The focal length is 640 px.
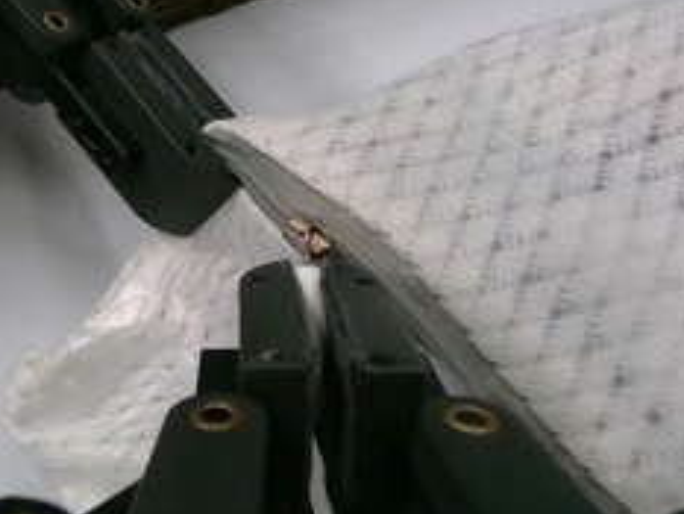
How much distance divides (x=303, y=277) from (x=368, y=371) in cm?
3.6

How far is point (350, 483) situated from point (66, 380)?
8.3 centimetres

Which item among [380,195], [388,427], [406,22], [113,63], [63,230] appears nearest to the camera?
[388,427]

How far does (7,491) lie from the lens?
4.87 inches

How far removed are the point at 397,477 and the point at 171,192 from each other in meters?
0.093

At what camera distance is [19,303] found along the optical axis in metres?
0.169

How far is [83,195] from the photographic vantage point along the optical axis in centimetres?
20.0

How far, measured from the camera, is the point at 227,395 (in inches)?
2.82

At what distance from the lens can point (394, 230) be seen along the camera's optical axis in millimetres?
117

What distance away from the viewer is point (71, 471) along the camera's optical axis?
121 millimetres

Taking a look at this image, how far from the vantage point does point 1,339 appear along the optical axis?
16.1 cm

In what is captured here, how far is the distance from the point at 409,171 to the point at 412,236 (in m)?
0.016

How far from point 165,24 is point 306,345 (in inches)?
9.11

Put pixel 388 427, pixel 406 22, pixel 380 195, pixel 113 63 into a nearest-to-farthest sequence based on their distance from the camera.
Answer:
1. pixel 388 427
2. pixel 380 195
3. pixel 113 63
4. pixel 406 22

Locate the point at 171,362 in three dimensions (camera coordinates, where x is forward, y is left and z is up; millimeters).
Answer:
(139, 38, -24)

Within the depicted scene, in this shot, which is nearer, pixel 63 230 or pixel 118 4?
pixel 118 4

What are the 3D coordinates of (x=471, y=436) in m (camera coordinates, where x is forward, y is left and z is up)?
(0.069, -0.013, -0.019)

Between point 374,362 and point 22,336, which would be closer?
point 374,362

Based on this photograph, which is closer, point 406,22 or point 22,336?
point 22,336

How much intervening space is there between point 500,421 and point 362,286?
31 mm

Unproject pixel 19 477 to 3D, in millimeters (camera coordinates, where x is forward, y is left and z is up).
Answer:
(127, 69, -47)

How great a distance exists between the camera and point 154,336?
0.459 ft

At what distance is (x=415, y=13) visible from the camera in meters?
0.274
